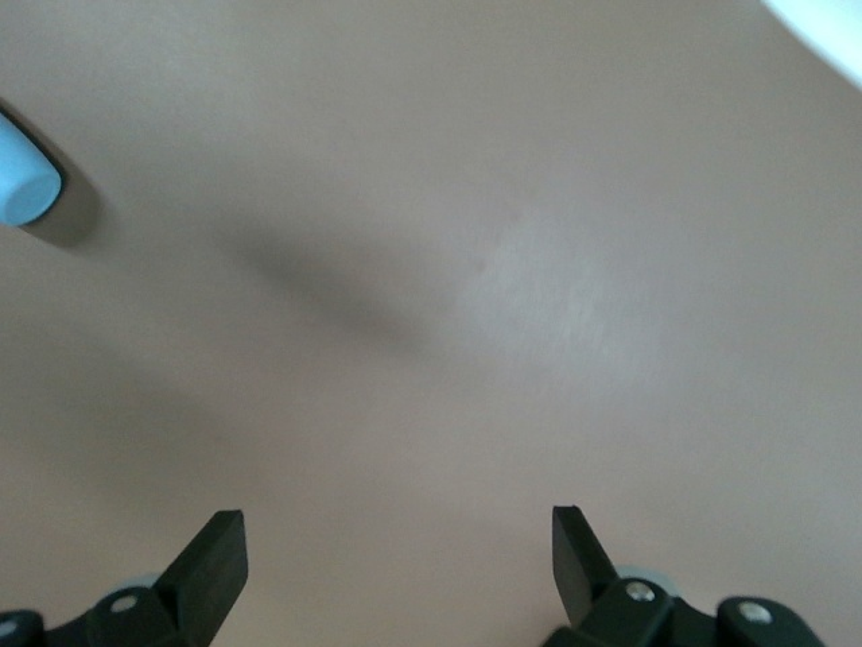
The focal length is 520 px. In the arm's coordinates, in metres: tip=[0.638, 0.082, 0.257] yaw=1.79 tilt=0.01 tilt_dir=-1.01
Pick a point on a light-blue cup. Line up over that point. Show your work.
Light-blue cup: at (31, 182)
Where the gripper would land: (421, 364)
Gap right in the image ≈ -0.265 m
Gap up in the image ≈ 0.137 m
Image right, in the arm's axes = (cos(yaw), sin(yaw)) = (cos(1.79), sin(1.79)) = (-0.217, 0.976)
Image up, in the arm's axes = (-sin(yaw), cos(yaw)) = (-0.976, -0.217)
Move = gap right * image right + gap up * image up = -0.265 * (-0.217, 0.976) + 0.137 * (-0.976, -0.217) = (-0.076, -0.288) m
New position = tip + move = (0.638, 0.082) + (-0.076, -0.288) = (0.562, -0.206) m
Length of the move = sqrt((-0.076)^2 + (-0.288)^2) = 0.298 m
Lined up already (within 0.02 m)? 0.298 >= 0.02, so no
